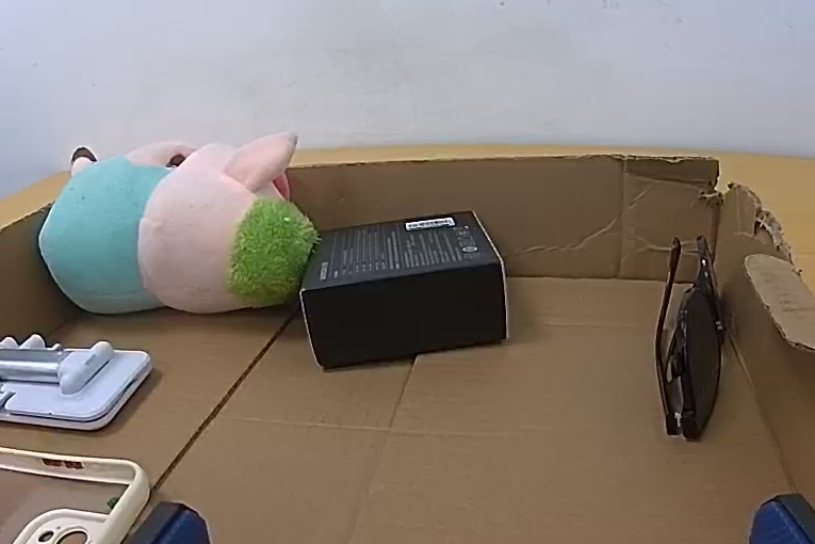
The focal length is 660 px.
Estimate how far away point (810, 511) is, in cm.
9.3
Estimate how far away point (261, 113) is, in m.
0.866
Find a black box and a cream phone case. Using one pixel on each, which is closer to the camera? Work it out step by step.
Black box: pixel (405, 288), depth: about 31.6 cm
Cream phone case: pixel (50, 516), depth: about 21.6 cm
Compare the depths: 21.6 < 31.6
Closer: cream phone case
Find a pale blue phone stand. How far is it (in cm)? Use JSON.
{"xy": [60, 383], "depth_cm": 27.3}
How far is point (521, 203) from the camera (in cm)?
41.0
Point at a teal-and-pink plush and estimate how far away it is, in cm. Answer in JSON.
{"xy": [167, 240], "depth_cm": 33.7}
